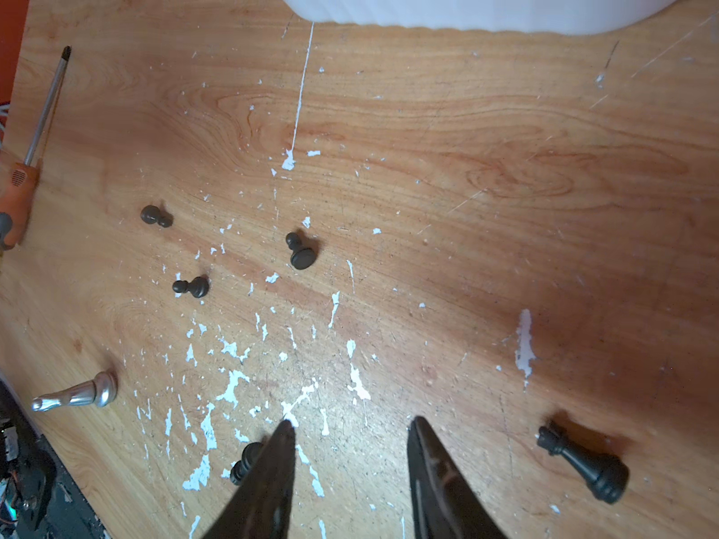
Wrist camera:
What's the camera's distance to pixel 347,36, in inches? Estimated at 7.6 inches.
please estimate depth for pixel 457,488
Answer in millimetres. It's about 69 millimetres away.
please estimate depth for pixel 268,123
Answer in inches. Its depth is about 8.6 inches.
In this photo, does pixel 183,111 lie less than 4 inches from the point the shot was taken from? no
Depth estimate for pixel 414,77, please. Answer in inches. Close to 6.8 inches.
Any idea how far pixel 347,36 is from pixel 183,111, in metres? It comes to 0.164 metres.
